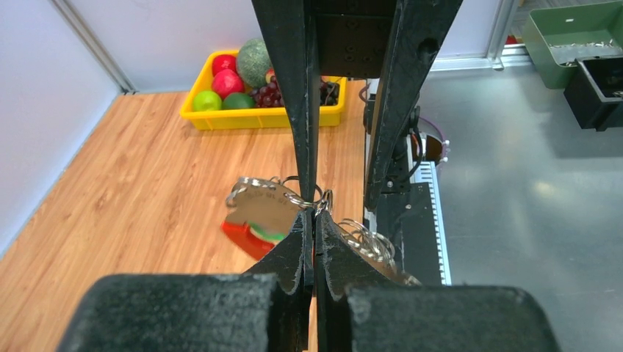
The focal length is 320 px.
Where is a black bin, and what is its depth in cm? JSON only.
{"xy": [593, 91], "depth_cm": 55.0}
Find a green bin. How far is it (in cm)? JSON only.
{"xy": [571, 32], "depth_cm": 74.4}
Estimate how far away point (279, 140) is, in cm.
69.8
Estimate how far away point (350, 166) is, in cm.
62.6
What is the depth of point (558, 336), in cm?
40.7
